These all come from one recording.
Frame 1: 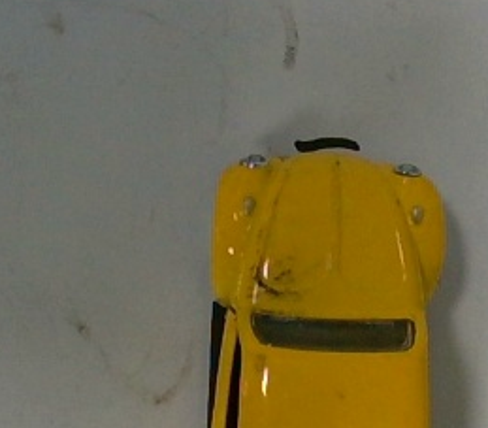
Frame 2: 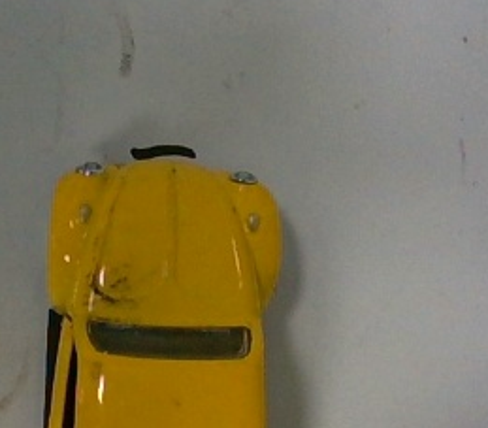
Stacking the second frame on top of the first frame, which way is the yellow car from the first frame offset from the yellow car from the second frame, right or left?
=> Right.
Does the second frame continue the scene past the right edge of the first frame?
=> Yes.
